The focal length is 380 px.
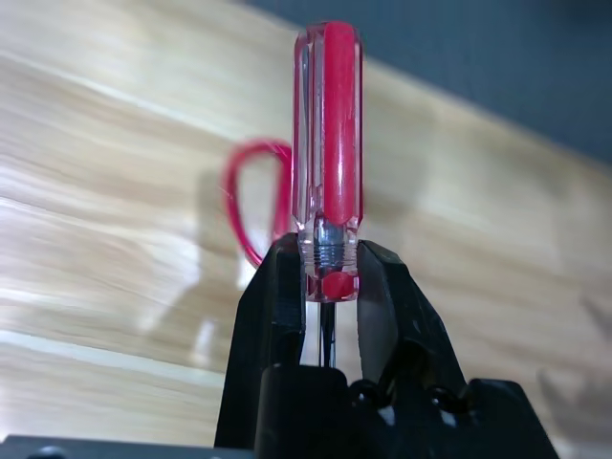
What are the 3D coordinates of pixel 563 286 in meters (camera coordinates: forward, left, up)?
(0.266, -0.186, -0.039)

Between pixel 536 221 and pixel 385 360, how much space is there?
9.68 inches

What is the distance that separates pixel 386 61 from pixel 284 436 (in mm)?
283

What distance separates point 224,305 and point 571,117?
0.314 meters

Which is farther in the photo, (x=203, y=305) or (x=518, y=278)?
(x=518, y=278)

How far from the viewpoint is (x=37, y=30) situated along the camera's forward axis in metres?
0.213

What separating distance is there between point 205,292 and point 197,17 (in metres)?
0.176

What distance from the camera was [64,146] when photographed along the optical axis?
0.202m

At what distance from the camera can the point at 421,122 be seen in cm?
27.2

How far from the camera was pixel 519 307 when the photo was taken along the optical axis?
0.831 feet

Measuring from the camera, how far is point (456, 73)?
0.925 feet

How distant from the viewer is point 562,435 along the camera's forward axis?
0.238 meters

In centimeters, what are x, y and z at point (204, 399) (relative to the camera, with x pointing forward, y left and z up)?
(19.1, 5.0, -8.5)

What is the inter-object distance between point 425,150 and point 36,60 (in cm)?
24.4

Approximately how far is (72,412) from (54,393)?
1.2 centimetres

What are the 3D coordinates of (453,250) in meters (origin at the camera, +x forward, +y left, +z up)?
(0.252, -0.101, -0.012)

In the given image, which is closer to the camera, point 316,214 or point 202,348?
point 316,214

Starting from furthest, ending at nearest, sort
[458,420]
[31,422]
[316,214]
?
1. [31,422]
2. [316,214]
3. [458,420]

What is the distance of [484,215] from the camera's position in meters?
0.265

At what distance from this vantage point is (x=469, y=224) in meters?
0.260

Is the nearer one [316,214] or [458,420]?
[458,420]

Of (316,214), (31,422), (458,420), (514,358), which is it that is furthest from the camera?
(514,358)

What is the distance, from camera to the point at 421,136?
0.882 ft
